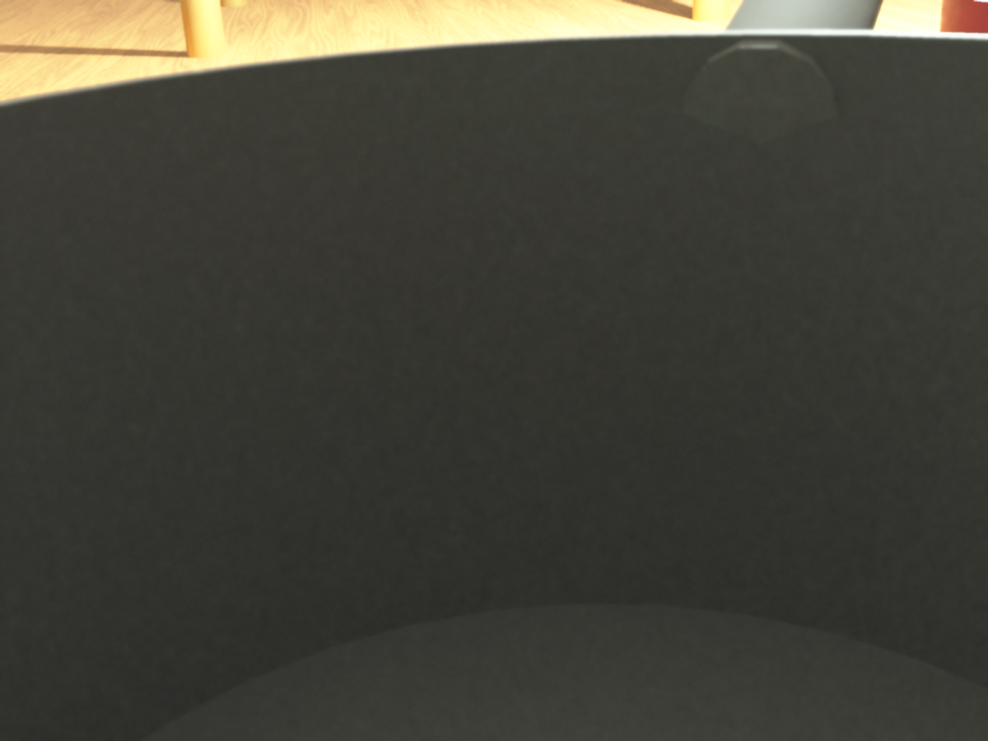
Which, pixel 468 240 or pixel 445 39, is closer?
pixel 468 240

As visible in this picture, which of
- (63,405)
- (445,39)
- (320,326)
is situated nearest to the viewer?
(63,405)

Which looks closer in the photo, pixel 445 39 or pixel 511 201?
pixel 511 201

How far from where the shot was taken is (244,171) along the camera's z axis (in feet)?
0.562

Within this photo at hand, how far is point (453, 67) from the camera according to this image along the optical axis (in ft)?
0.581

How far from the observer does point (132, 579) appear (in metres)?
0.175

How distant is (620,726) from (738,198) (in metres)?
0.077

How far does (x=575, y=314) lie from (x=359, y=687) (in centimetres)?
6.5

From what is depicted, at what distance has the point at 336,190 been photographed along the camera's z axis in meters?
0.178

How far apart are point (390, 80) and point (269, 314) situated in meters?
0.037

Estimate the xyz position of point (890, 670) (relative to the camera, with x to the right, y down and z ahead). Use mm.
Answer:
(59, 45, 187)

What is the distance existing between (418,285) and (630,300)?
32 mm

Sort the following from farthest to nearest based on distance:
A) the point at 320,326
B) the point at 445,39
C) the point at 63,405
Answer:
the point at 445,39, the point at 320,326, the point at 63,405

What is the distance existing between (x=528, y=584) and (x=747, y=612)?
0.117ft

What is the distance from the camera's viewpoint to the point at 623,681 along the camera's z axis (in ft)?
0.617

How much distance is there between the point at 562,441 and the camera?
0.650 ft

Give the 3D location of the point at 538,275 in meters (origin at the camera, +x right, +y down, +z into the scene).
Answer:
(0.007, -0.014, 0.188)

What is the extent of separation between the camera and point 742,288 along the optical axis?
0.184 metres

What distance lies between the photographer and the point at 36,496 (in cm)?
16.0

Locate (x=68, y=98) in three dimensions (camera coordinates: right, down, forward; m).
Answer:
(-0.052, -0.033, 0.154)

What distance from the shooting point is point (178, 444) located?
17.6 centimetres

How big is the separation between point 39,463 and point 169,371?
0.022m
